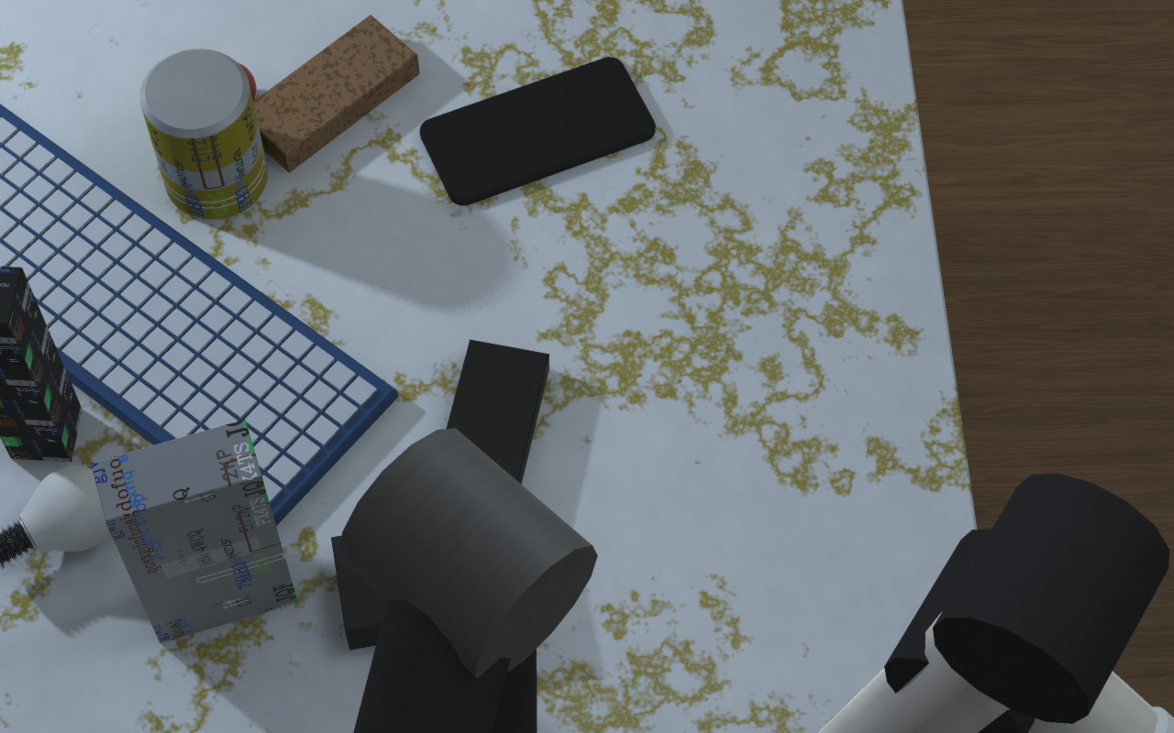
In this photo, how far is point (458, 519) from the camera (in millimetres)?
770

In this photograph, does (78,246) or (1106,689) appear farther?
(78,246)

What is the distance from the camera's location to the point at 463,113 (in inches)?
62.19

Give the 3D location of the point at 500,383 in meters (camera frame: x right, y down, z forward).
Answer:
(-0.058, 0.011, 1.457)

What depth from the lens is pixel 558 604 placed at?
79.9 centimetres

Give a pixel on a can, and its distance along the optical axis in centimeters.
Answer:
(204, 133), 145.0 centimeters

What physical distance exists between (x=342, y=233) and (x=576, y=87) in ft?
0.676

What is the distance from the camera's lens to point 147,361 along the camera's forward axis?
1469 mm

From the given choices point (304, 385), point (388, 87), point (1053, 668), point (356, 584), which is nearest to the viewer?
point (1053, 668)

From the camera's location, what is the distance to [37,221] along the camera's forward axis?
1522mm

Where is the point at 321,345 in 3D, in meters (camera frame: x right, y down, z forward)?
(-0.181, -0.014, 1.479)

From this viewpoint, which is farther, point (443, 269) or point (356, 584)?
point (443, 269)

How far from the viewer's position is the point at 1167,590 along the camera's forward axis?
208.9cm

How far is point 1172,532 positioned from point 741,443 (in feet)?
2.673

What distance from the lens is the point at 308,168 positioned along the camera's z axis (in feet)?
5.136

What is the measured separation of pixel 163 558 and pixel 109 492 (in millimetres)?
72

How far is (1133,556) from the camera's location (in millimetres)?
762

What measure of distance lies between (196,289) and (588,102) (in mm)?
317
